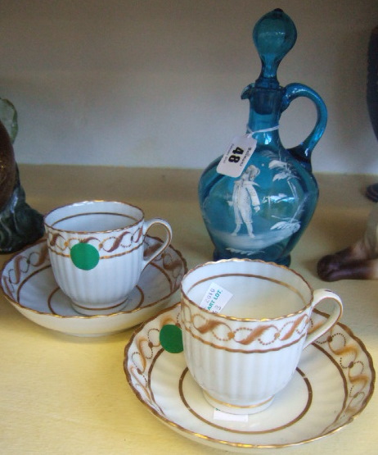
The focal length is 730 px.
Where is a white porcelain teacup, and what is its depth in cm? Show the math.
Position in the image: (248, 329)
Opposite edges: (215, 407), (276, 266)
Size in the image = √((276 - 215)² + (407 - 266)²) = 154 px
True size ≈ 8.6 cm
Distance = focal length × true size / size in the image = 730 × 8.6 / 154 = 40.8 cm
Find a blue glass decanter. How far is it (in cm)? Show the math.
Position in the image: (265, 169)
Opposite edges: (250, 257), (285, 14)
Size in the image = √((285 - 250)² + (257 - 14)²) = 246 px
True size ≈ 18.3 cm
Distance = focal length × true size / size in the image = 730 × 18.3 / 246 = 54.3 cm
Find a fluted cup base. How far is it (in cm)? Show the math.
Position in the image: (236, 407)
Opposite edges: (204, 398), (267, 407)
Size in the image = √((267 - 204)² + (407 - 398)²) = 64 px
True size ≈ 3.6 cm
Distance = focal length × true size / size in the image = 730 × 3.6 / 64 = 41.1 cm
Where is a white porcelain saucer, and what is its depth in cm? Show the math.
Position in the image: (288, 415)
Opposite edges: (128, 383), (369, 395)
Size in the image = √((369 - 128)² + (395 - 383)²) = 241 px
True size ≈ 14.1 cm
Distance = focal length × true size / size in the image = 730 × 14.1 / 241 = 42.7 cm
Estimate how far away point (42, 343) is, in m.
0.49
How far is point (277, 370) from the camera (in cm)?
40.5
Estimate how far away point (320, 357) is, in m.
0.46
